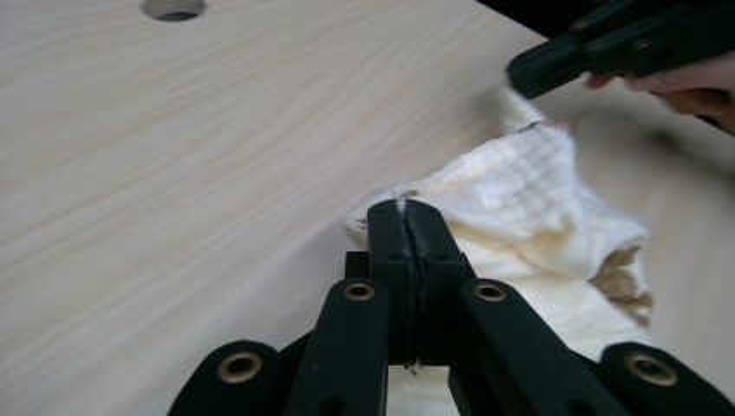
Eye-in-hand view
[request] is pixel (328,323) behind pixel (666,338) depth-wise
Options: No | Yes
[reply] No
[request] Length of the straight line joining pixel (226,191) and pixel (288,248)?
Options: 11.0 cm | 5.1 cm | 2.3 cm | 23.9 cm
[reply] 5.1 cm
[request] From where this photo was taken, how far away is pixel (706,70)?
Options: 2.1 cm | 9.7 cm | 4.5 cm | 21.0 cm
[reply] 21.0 cm
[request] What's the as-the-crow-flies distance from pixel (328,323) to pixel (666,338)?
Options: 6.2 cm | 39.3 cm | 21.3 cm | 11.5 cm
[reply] 21.3 cm
